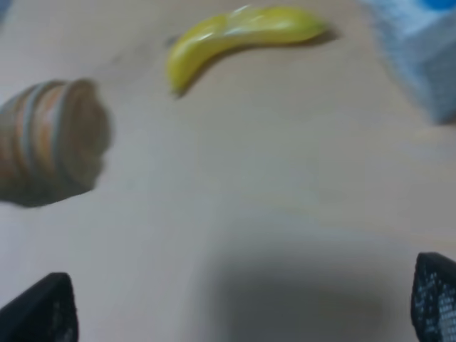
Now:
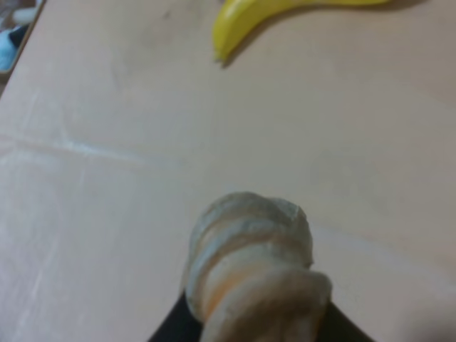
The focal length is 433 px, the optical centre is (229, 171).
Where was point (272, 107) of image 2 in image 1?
[224, 129]
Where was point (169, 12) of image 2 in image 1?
[122, 55]
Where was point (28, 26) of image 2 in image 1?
out of view
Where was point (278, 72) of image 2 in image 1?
[226, 100]
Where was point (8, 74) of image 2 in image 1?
out of view
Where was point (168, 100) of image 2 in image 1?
[128, 131]
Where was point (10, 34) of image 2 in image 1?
out of view
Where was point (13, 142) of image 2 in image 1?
out of view
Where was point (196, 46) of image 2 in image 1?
[150, 83]
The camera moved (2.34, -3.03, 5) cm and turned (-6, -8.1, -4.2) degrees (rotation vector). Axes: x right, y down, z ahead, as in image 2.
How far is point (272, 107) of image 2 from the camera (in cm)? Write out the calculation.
Same point in image 1: (224, 129)
Lens distortion: small
Corrected for the turn = (224, 129) rotated by (6, 8.1, 4.2) degrees = (291, 84)
Shift in y = 84 - 107 = -23 px
Pixels from centre = 84 - 171 = -87 px
Depth = (focal length · move down - pixels from centre · move ahead) / shift = (433 · (-3.03) - (-87) · 5) / (-23) = (-1311.99 - (-435)) / (-23) = -876.99 / (-23) = 38.1 cm
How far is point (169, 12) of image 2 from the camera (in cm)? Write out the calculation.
Same point in image 1: (122, 55)
Lens distortion: small
Corrected for the turn = (122, 55) rotated by (6, 8.1, 4.2) degrees = (193, 3)
Shift in x = 193 - 169 = 24 px
Pixels from centre = 193 - 229 = -36 px
Depth = (focal length · move right - pixels from centre · move ahead) / shift = (433 · 2.34 - (-36) · 5) / 24 = (1013.22 - (-180)) / 24 = 1193.22 / 24 = 49.7 cm
